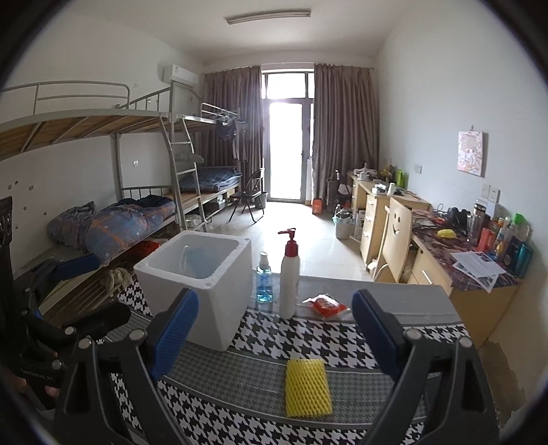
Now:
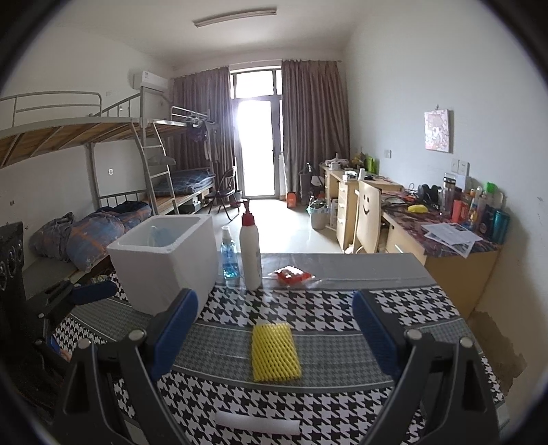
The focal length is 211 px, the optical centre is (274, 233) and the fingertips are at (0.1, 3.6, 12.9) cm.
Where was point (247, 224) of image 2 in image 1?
[291, 254]
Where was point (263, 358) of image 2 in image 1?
[297, 394]
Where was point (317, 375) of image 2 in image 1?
[346, 412]
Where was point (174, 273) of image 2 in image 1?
[212, 307]
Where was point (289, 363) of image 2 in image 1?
[322, 400]
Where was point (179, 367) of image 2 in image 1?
[210, 397]
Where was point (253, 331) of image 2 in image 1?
[287, 365]
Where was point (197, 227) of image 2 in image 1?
[237, 255]
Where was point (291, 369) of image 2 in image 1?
[323, 406]
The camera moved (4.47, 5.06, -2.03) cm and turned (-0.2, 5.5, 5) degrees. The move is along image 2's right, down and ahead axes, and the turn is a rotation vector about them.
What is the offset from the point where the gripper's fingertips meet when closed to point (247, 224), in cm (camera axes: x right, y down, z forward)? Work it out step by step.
Same point in image 1: (291, 254)
Lens distortion: small
Corrected for the turn = (291, 254) rotated by (0.2, -5.5, -5) degrees = (272, 253)
Disparity in y = 253 - 224 = 29 px
Pixels from centre = 253 - 233 = 20 px
Depth = (focal length × move down - pixels from centre × move ahead) / disparity = (211 × 5.06 - 20 × (-2.03)) / 29 = (1067.66 - (-40.6)) / 29 = 1108.26 / 29 = 38.2 cm
Right of the camera = (x - centre x) × depth / focal length = (247 - 274) × 38.2 / 211 = -4.9 cm
Down from the camera = (y - centre y) × depth / focal length = (224 - 233) × 38.2 / 211 = -1.6 cm
Offset = (right, down, depth) - fingertips = (-4.9, -1.6, 38.2) - (0.1, 3.6, 12.9) = (-5.0, -5.2, 25.3) cm
Between the fingers? no
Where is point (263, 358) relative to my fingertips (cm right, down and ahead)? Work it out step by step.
Same point in image 1: (297, 394)
Lens distortion: too large to triangulate
Estimated depth ≈ 25.3 cm
Right of the camera ≈ -1.5 cm
Down from the camera ≈ 17.3 cm
Offset = (right, down, depth) - fingertips = (-1.5, 17.3, 25.3) - (0.1, 3.6, 12.9) = (-1.6, 13.7, 12.4) cm
Between the fingers? no
